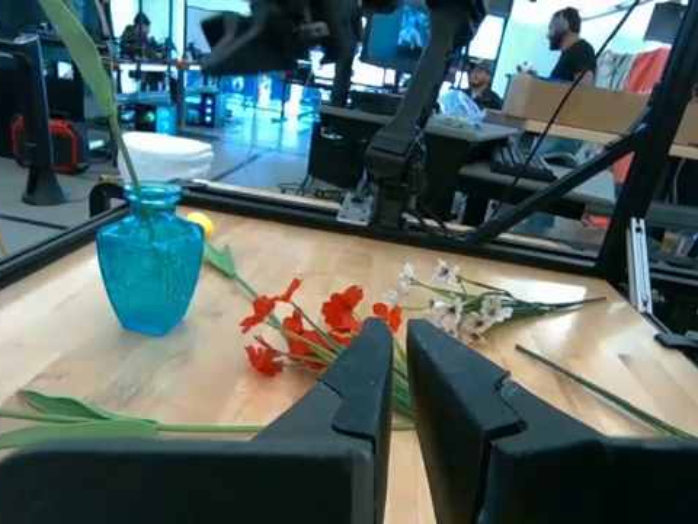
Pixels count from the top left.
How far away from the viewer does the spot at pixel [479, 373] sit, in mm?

The depth is 76 mm.

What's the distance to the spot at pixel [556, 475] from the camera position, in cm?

4.2 cm or so.

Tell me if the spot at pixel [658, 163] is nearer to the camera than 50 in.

yes

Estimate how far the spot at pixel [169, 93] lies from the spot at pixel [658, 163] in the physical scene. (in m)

Close to 4.517 m.

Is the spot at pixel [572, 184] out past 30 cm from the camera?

yes

